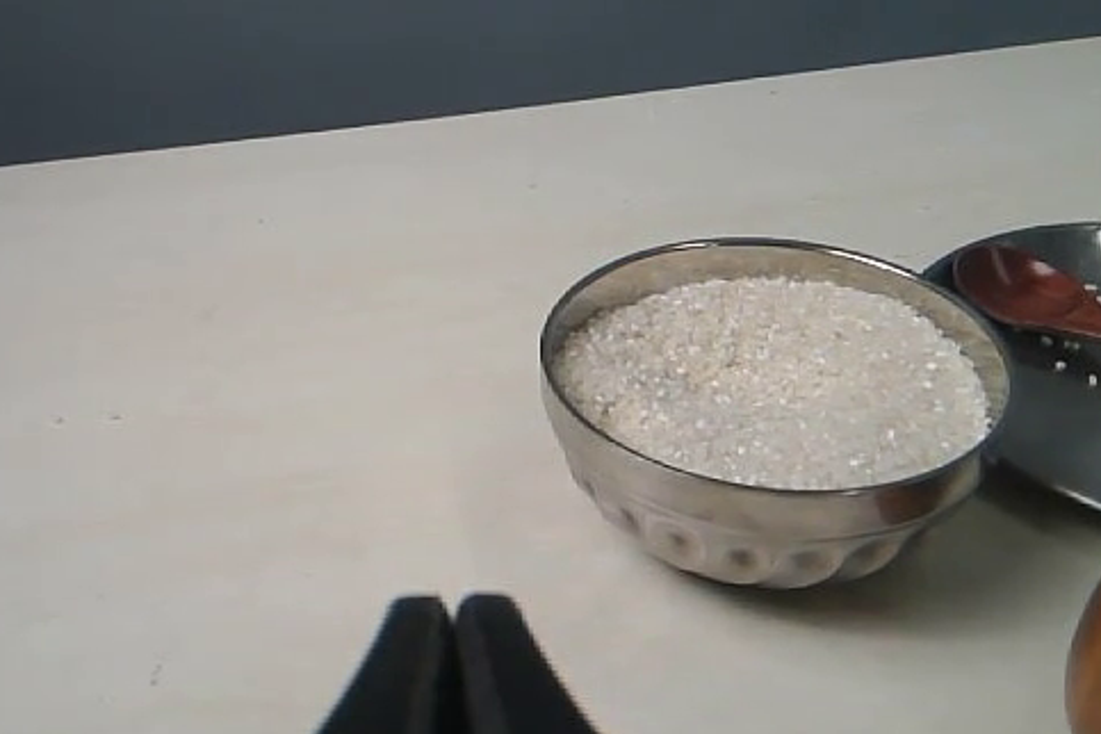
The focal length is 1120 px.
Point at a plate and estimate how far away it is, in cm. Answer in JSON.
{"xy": [1088, 420], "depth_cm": 39.8}
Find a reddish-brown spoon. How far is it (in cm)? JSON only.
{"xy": [1006, 283], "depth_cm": 45.0}
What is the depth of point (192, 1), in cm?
79.7
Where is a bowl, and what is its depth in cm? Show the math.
Pixel: (719, 529)
Edge pixels: (548, 412), (1004, 412)
Span in pixels = 1004 − 548 = 456 px
Real span ≈ 12.6 cm
Distance from the camera = focal length × real span / span in pixels = 1120 × 12.6 / 456 = 30.9 cm
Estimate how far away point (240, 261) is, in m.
0.521
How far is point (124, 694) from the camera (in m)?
0.320
